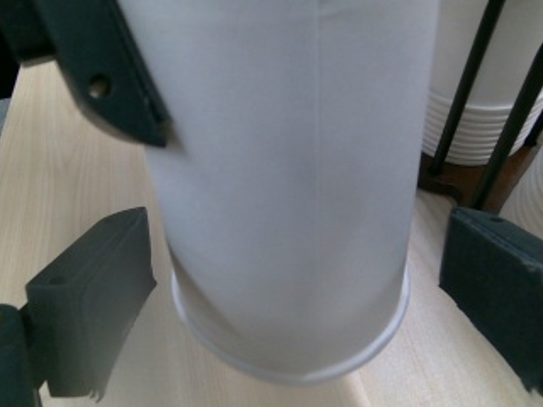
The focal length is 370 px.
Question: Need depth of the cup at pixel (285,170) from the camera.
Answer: The cup at pixel (285,170) sits about 73 mm away.

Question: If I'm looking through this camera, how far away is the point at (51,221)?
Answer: The camera is 263 mm from the point at (51,221).

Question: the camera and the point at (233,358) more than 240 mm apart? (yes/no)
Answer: no

